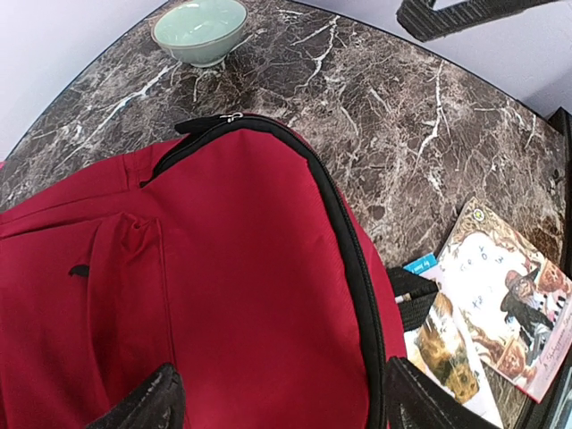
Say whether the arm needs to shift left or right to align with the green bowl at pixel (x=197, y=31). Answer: left
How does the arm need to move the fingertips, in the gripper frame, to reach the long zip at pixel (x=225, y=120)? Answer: 4.0 centimeters to the left, then 6.5 centimeters up, then 14.8 centimeters forward
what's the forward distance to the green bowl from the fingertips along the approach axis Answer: approximately 34.6 centimeters
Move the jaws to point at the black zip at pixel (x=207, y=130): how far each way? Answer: 5.5 centimeters to the left, then 5.7 centimeters up
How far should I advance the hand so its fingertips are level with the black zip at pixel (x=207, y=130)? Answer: approximately 15.7 centimeters
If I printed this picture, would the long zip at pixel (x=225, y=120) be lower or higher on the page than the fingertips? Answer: higher
